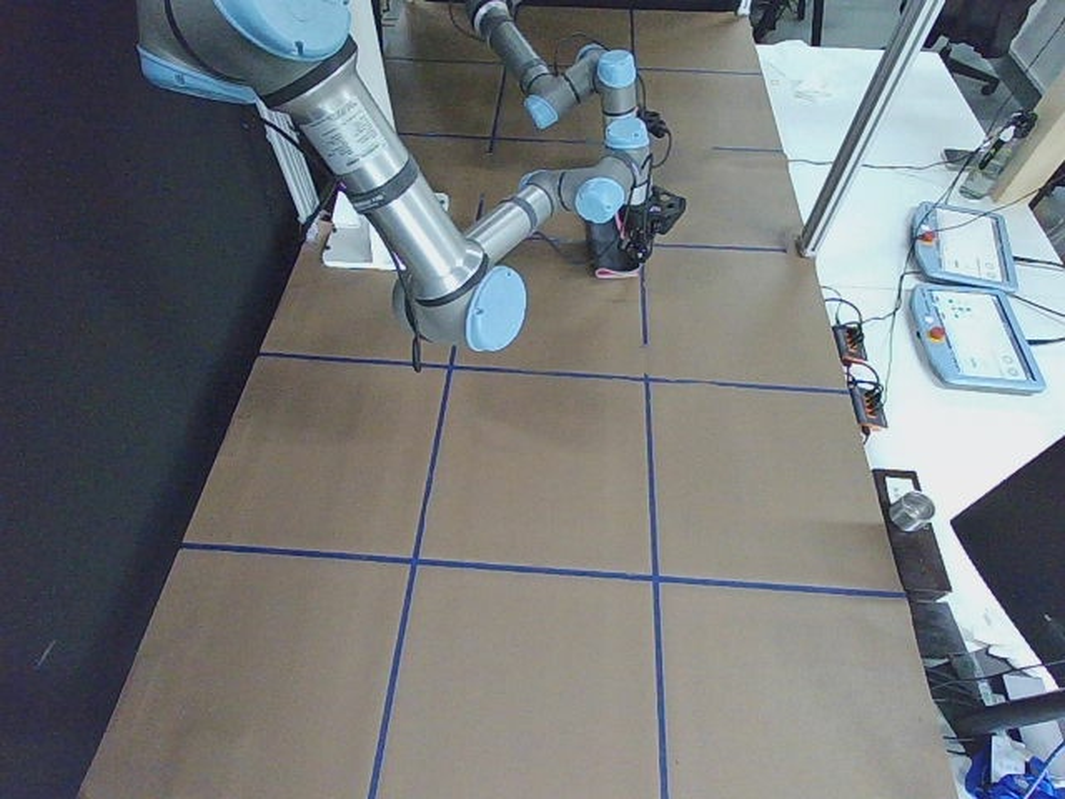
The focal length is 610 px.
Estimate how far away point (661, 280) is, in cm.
140.1
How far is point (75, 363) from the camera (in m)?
0.88
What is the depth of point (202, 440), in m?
1.26
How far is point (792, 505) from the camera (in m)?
1.08
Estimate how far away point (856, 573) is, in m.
1.01
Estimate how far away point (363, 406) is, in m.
1.20
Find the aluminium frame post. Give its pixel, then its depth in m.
(914, 32), 1.016 m
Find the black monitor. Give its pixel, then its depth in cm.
(1014, 535), 88.0 cm
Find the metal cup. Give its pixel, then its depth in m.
(907, 513), 1.082 m
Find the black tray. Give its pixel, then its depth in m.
(917, 553), 1.071 m
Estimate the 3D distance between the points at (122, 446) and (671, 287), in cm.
110.6
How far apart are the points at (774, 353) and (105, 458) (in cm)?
122.9
